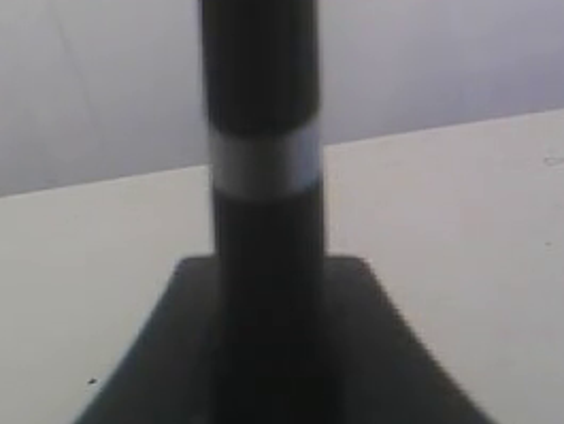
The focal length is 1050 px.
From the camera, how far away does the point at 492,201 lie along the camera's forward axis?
1.604 feet

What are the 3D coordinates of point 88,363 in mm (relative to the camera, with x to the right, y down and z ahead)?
(-81, 62, 448)

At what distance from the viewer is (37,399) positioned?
1.433ft

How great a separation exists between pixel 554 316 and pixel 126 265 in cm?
19.2

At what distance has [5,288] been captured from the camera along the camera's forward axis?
49.6 centimetres

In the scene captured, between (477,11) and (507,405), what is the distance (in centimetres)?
24.9

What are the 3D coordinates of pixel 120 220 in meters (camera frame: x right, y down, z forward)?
(-0.080, 0.004, 0.525)

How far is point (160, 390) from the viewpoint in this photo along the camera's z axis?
0.095m

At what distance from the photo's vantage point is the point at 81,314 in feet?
1.551

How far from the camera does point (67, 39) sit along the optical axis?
58.0 centimetres

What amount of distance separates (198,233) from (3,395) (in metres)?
0.117

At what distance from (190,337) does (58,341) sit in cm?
36.8

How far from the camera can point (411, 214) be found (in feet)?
1.613

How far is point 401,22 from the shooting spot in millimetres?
571

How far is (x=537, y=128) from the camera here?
0.528m

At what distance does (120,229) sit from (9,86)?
0.451ft

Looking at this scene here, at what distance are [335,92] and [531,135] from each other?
0.122 meters

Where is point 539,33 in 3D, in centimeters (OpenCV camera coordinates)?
(14.3, -9.9, 57.7)
